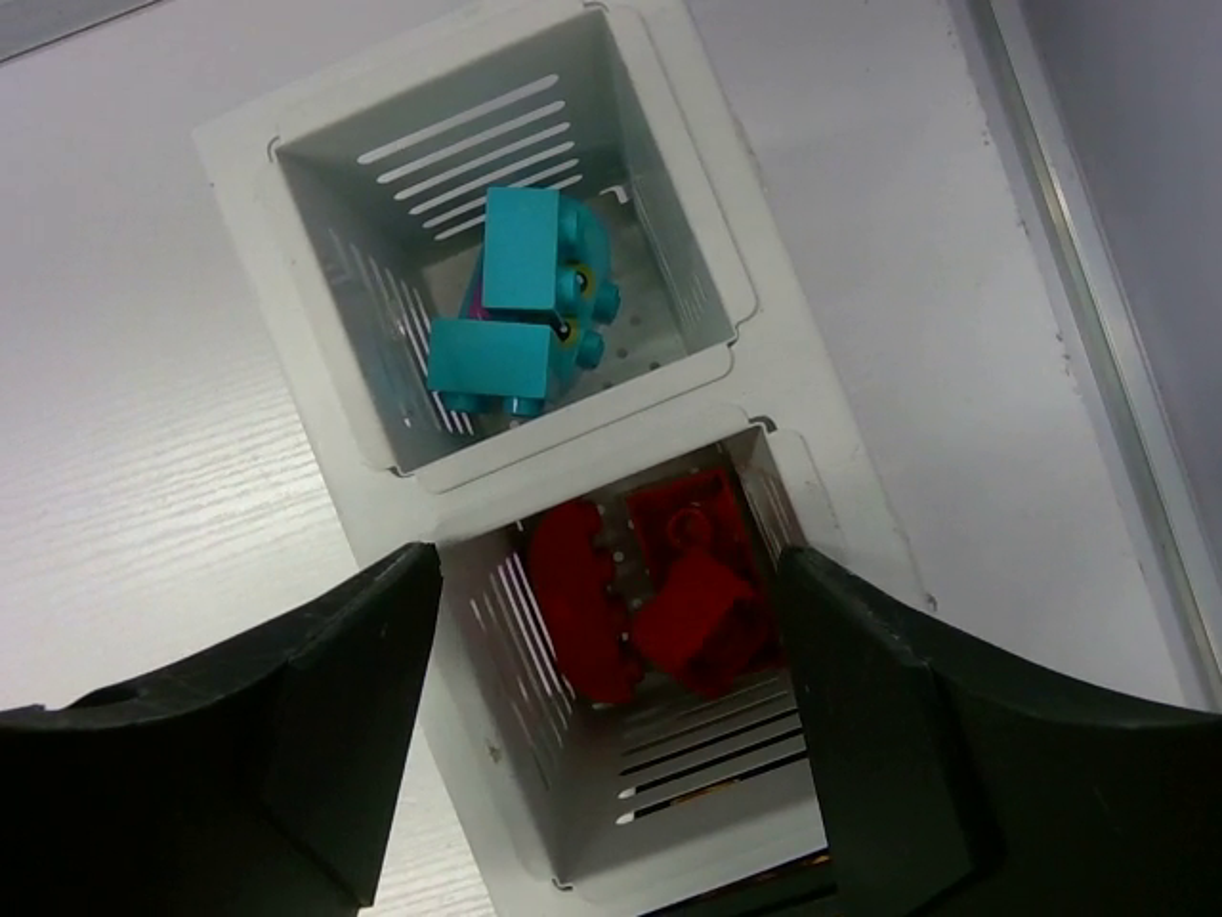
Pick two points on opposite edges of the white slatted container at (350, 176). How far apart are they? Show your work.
Real size ≈ 10.4 cm
Opposite edges: (352, 542), (825, 356)
Size in the image = √((825 - 352)² + (542 - 356)²) = 508 px
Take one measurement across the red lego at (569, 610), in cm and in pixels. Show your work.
Real size ≈ 2.1 cm
Opposite edges: (543, 618), (611, 598)
Size in the image = √((611 - 543)² + (618 - 598)²) = 71 px
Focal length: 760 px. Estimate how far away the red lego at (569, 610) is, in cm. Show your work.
Depth = focal length · real size / size in the image = 760 · 2.1 / 71 = 22.5 cm
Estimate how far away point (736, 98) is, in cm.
27.7
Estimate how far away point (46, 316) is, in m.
0.293
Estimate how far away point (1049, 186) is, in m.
0.290
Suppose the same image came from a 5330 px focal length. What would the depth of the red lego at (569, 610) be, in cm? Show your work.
Depth = focal length · real size / size in the image = 5330 · 2.1 / 71 = 157.6 cm
